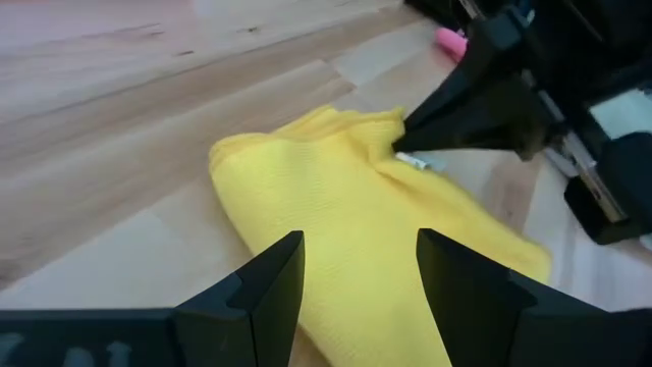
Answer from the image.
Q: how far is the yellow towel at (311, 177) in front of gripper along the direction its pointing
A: 77 mm
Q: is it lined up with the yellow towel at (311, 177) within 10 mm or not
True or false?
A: false
